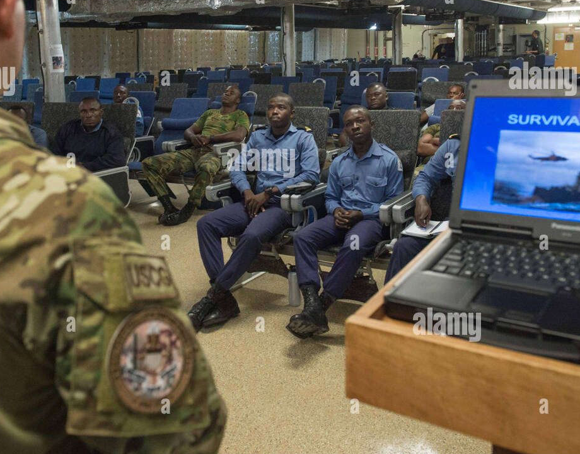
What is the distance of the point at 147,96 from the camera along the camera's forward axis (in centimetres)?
683

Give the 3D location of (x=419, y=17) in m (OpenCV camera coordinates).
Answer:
(4.46, -7.22, 21.69)

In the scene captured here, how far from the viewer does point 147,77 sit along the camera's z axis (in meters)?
12.9

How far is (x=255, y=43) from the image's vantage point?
2191 cm

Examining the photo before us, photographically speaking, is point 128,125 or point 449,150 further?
point 128,125

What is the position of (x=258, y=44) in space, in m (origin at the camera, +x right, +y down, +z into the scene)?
(-1.10, -6.43, 22.00)

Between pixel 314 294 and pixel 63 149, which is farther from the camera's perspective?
pixel 63 149

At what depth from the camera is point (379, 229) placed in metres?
2.96

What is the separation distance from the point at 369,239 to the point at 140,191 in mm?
3935

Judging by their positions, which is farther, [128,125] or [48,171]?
[128,125]

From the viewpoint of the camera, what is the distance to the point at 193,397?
0.56 meters

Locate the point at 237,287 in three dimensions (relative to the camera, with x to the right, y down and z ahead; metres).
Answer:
(-0.30, 0.34, 3.58)

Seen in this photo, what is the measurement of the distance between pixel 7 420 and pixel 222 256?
268 centimetres

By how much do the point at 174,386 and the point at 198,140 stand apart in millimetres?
4639

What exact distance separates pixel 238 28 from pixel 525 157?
64.6 ft

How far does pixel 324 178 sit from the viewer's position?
13.0 feet

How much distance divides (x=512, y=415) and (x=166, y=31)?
1906cm

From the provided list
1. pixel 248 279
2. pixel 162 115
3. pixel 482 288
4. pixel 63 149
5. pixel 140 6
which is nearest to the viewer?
pixel 482 288

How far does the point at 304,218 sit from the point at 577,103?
238 centimetres

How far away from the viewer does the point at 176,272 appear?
149 inches

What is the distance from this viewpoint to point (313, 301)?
9.26 feet

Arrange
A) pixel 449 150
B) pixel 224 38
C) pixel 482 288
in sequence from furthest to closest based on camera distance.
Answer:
pixel 224 38, pixel 449 150, pixel 482 288

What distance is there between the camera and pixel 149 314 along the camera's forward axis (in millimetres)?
527
